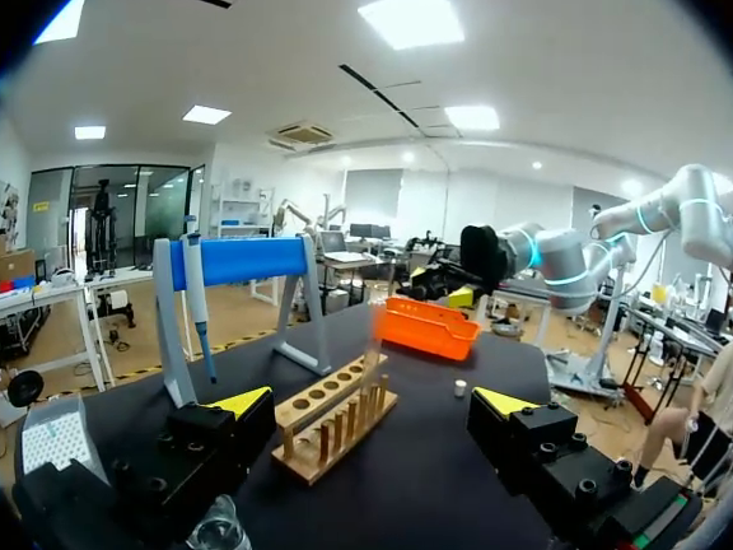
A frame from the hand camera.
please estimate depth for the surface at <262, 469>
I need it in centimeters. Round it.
I'd estimate 26 centimeters.
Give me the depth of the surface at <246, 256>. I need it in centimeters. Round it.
About 40 centimeters.
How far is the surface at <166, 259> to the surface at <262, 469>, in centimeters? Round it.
My estimate is 30 centimeters.
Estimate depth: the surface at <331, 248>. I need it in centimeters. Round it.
Its depth is about 262 centimeters.
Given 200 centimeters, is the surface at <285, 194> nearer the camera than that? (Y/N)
N
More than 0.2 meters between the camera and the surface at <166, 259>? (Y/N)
Y
